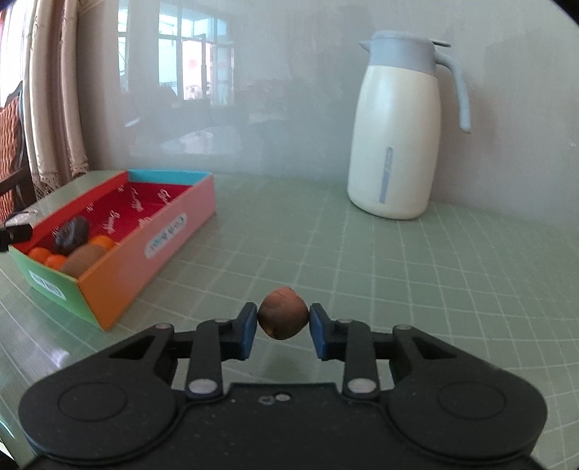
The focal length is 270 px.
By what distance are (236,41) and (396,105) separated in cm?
33.5

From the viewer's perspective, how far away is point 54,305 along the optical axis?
20.2cm

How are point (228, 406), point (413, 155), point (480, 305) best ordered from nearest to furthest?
point (228, 406) → point (480, 305) → point (413, 155)

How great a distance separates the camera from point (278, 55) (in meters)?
0.401

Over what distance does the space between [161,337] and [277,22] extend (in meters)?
0.521

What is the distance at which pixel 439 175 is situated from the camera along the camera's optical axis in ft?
1.396

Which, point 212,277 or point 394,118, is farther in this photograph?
point 394,118

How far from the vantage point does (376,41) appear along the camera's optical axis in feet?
0.883

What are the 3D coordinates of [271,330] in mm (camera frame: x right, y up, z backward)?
(-6, -39, -123)

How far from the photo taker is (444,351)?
6.9 centimetres

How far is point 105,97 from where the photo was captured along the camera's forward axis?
532mm

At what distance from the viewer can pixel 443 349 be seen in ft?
0.229

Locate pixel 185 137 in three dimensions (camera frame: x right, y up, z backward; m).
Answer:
(-0.219, 0.241, -0.538)

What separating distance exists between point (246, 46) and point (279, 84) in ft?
0.342

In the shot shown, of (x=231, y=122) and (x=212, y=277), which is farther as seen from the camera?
(x=231, y=122)

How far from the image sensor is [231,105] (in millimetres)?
474

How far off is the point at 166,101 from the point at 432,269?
60.3cm

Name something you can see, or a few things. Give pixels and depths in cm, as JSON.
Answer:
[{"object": "colourful box", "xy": [174, 235], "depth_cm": 28.0}, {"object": "grey-blue lid", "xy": [401, 53], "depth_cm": 25.5}, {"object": "small brown fruit", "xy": [283, 313], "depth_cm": 12.1}]
